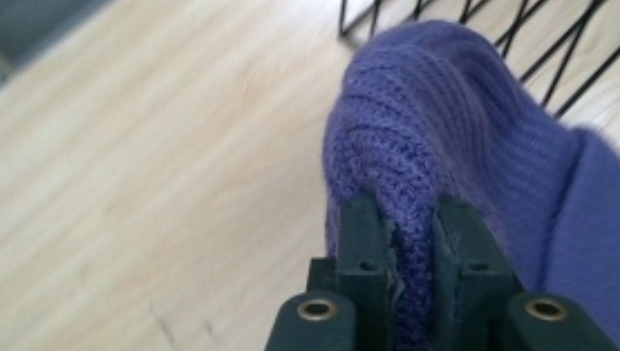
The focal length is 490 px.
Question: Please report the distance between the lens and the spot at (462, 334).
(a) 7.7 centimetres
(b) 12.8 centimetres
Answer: (a)

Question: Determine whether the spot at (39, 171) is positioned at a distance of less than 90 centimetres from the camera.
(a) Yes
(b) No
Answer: (a)

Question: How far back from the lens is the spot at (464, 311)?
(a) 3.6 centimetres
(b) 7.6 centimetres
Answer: (b)

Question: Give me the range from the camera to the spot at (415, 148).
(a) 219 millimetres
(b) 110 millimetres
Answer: (b)

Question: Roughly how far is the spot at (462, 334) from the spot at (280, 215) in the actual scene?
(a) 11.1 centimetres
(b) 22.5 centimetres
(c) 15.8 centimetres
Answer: (b)

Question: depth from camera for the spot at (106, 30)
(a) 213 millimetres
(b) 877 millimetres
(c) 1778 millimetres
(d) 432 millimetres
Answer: (d)

